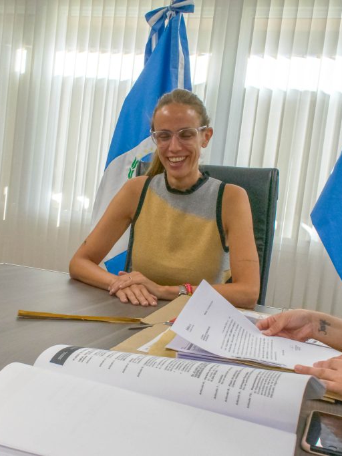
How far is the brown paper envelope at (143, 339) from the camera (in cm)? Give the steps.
Edge pixels: (110, 349), (169, 326)
Actual size ≈ 11.4 cm
Size in pixels = sqrt((169 - 110)^2 + (349 - 326)^2) = 63 px
Focal length ≈ 530 px
Distance from the camera = focal length * actual size / size in pixels = 530 * 11.4 / 63 = 95.9 cm
